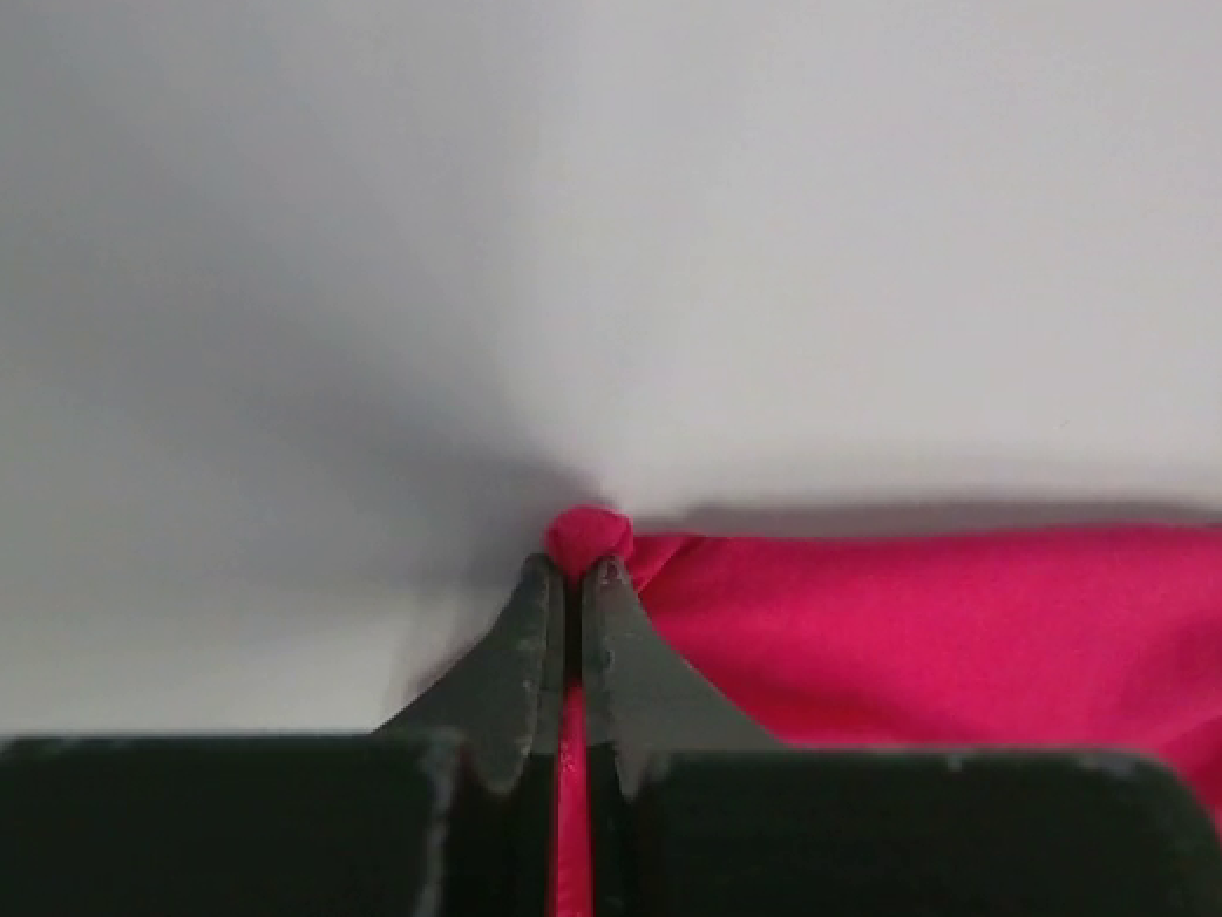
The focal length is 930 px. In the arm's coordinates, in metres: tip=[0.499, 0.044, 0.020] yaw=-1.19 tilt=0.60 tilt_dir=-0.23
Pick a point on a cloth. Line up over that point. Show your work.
Cloth: at (955, 627)
Going straight down, the gripper lands at: (558, 557)
Offset right in the image ≈ 0.077 m
Offset up in the image ≈ -0.026 m
Image right, in the arm's axes = (cos(yaw), sin(yaw)) = (cos(-1.19), sin(-1.19)) = (0.372, -0.928)
Image up, in the arm's axes = (-sin(yaw), cos(yaw)) = (0.928, 0.372)
Move = offset right × image right + offset up × image up = 0.077 × (0.372, -0.928) + (-0.026) × (0.928, 0.372) = (0.005, -0.081) m
Target = tip + move = (0.499, 0.044) + (0.005, -0.081) = (0.504, -0.037) m
Length of the move = √(0.005² + (-0.081)²) = 0.081 m
Lined up already (within 0.02 m)? 0.081 ≥ 0.02, so no
